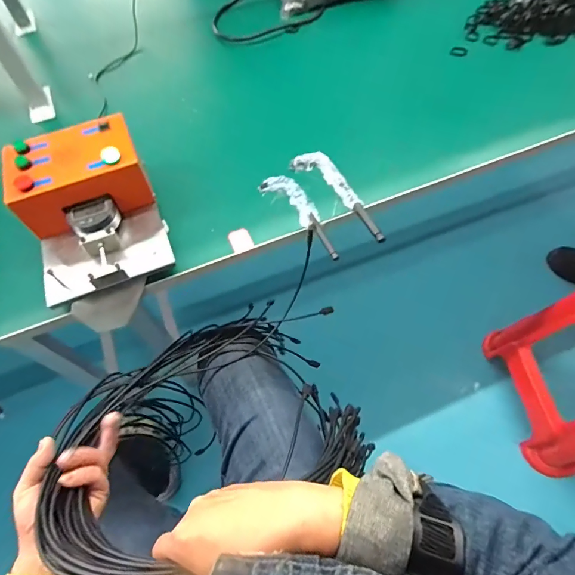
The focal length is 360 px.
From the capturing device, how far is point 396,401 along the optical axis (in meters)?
1.801

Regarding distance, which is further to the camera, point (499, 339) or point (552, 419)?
point (499, 339)

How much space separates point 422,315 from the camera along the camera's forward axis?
67.73 inches

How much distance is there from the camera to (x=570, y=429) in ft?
2.967

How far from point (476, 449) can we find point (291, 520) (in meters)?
1.273

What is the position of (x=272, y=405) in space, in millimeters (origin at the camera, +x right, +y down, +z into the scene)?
(-21, 160, 488)

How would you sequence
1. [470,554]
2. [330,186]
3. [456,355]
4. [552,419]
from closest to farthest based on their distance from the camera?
1. [470,554]
2. [330,186]
3. [552,419]
4. [456,355]

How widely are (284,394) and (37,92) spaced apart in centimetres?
66.5

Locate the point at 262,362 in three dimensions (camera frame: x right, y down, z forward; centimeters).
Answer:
(-3.8, 11.0, 52.7)

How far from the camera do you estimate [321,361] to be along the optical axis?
70.74 inches

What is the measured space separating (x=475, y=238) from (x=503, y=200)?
0.176 m

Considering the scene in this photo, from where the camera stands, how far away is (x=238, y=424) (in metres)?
0.492

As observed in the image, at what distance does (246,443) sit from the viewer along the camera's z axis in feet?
1.565

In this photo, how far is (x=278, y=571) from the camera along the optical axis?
7.59 inches

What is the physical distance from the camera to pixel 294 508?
0.240 metres

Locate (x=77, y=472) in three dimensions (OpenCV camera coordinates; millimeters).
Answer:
(-198, 175, 332)

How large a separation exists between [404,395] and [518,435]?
61.5cm

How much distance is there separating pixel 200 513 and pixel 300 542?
7.6cm

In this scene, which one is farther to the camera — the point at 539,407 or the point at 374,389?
the point at 374,389

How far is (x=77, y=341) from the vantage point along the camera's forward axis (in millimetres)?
1080

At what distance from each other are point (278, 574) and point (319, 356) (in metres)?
1.612

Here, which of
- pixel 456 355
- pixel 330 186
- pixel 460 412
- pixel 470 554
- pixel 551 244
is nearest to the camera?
pixel 470 554
